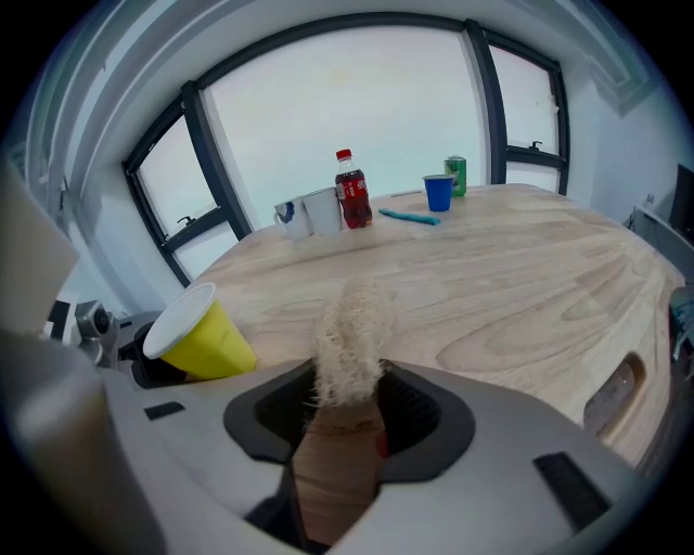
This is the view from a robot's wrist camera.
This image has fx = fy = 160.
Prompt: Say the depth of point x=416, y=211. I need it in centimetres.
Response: about 35 cm

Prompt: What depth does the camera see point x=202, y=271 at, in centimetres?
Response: about 113 cm

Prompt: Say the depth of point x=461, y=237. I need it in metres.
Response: about 0.22 m

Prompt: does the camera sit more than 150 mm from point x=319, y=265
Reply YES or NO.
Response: YES

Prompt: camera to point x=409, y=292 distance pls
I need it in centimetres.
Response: about 16 cm

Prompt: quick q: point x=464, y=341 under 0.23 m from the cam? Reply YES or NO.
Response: YES

